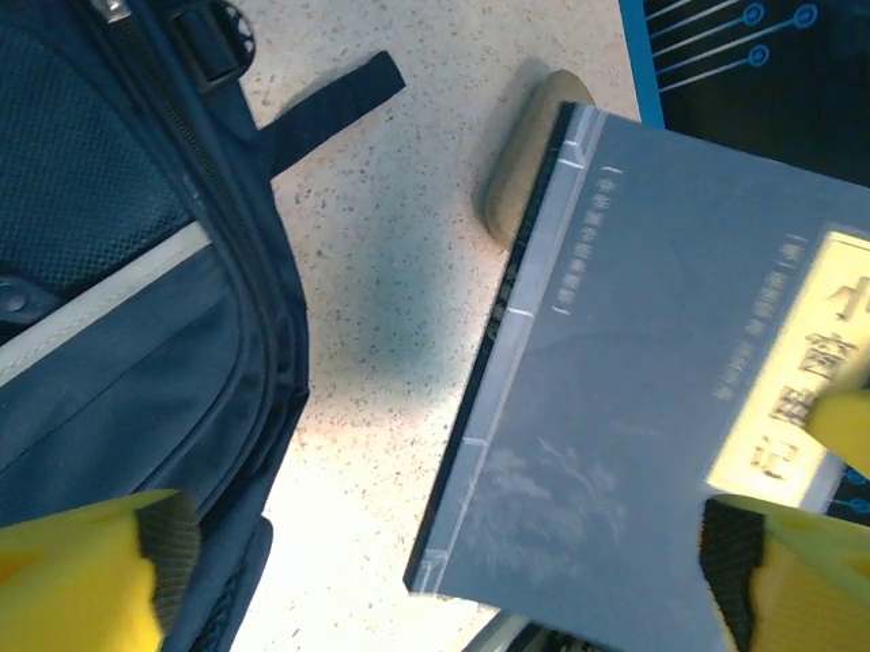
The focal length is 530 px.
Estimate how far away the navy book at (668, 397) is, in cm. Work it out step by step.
Physical size ≈ 11.6 cm
Edge pixels: (482, 343), (813, 440)
Size in the image = sqrt((813 - 482)^2 + (440 - 343)^2) = 345 px
Depth = focal length * physical size / size in the image = 530 * 11.6 / 345 = 17.8 cm
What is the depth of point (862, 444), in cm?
16.2
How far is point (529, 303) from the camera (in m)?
0.17
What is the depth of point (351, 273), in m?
0.31
